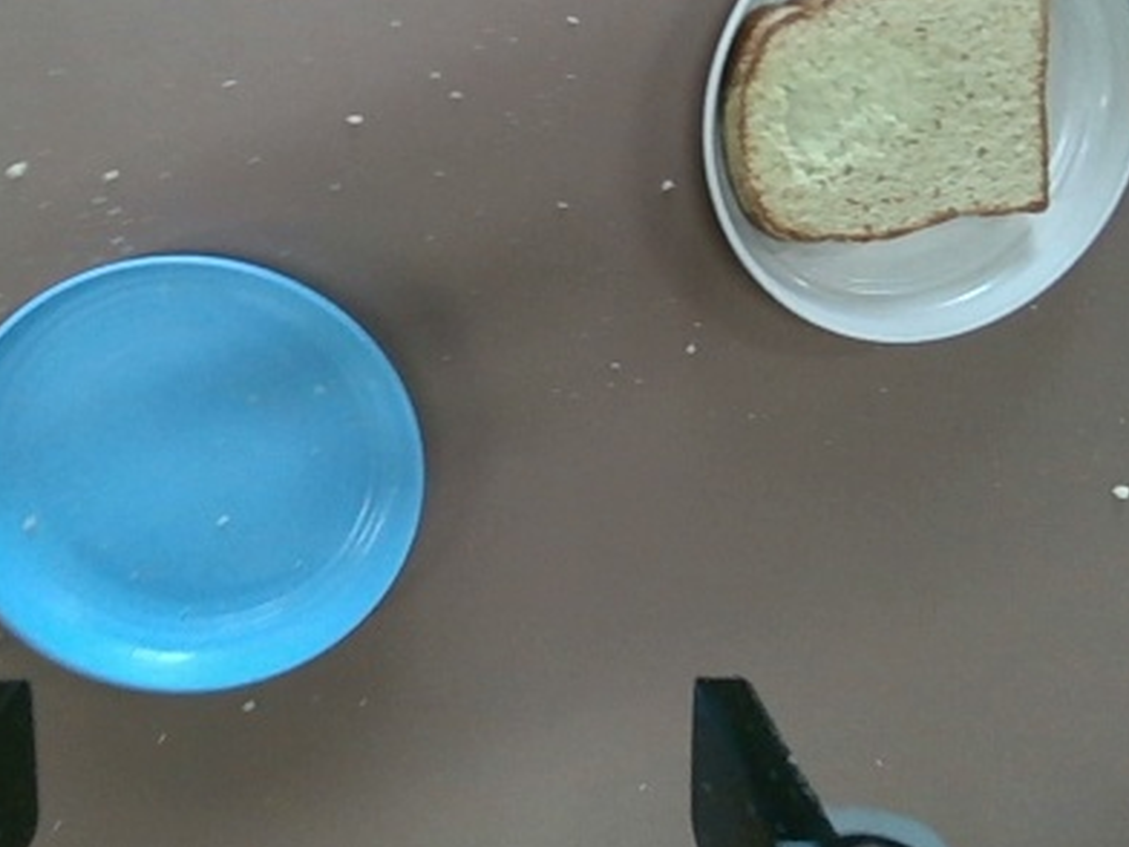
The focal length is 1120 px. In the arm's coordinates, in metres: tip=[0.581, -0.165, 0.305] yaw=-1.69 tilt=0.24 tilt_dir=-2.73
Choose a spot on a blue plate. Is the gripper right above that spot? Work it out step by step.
Blue plate: pixel (182, 447)
Where the gripper would land: (321, 215)
Gap right in the image ≈ -0.065 m
Gap up in the image ≈ -0.096 m
Image right, in the arm's axes = (cos(yaw), sin(yaw)) = (cos(-1.69), sin(-1.69)) = (-0.119, -0.993)
Image up, in the arm's axes = (-sin(yaw), cos(yaw)) = (0.993, -0.119)
Move = gap right × image right + gap up × image up = -0.065 × (-0.119, -0.993) + (-0.096) × (0.993, -0.119) = (-0.088, 0.076) m
New position = tip + move = (0.581, -0.165) + (-0.088, 0.076) = (0.493, -0.089) m
Distance to move = √((-0.088)² + 0.076²) = 0.116 m
Lined up (within 0.02 m)? 0.116 ≥ 0.02, so no
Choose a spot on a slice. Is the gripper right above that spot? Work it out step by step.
Slice: pixel (885, 116)
Where the gripper would land: (321, 215)
Gap right in the image ≈ 0.233 m
Gap up in the image ≈ 0.036 m
Image right, in the arm's axes = (cos(yaw), sin(yaw)) = (cos(-1.69), sin(-1.69)) = (-0.119, -0.993)
Image up, in the arm's axes = (-sin(yaw), cos(yaw)) = (0.993, -0.119)
Move = gap right × image right + gap up × image up = 0.233 × (-0.119, -0.993) + 0.036 × (0.993, -0.119) = (0.008, -0.236) m
New position = tip + move = (0.581, -0.165) + (0.008, -0.236) = (0.589, -0.401) m
Distance to move = √(0.008² + (-0.236)²) = 0.236 m
Lined up (within 0.02 m)? 0.236 ≥ 0.02, so no
